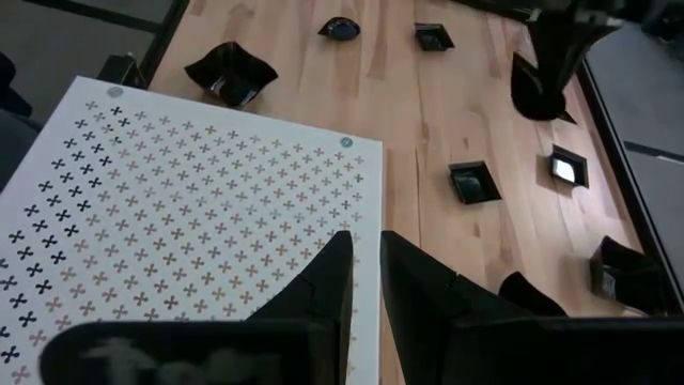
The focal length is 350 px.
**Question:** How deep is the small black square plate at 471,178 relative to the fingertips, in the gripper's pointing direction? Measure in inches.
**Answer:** 14.5in

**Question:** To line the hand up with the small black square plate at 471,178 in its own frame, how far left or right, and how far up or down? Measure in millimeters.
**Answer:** 173mm to the right, 99mm down

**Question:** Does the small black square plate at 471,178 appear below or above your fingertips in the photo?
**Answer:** above

